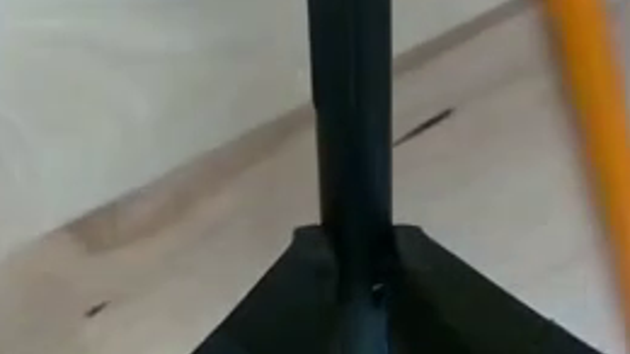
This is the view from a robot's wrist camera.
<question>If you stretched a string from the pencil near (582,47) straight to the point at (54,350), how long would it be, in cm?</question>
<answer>about 10.5 cm</answer>
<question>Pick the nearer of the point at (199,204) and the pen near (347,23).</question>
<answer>the pen near (347,23)</answer>
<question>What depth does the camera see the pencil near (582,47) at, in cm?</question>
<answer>about 12.3 cm</answer>
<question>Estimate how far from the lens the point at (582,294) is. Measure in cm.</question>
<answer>about 14.4 cm</answer>
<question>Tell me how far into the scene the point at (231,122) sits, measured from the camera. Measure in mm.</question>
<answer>about 129 mm</answer>
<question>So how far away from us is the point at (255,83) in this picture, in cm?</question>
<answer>about 12.6 cm</answer>
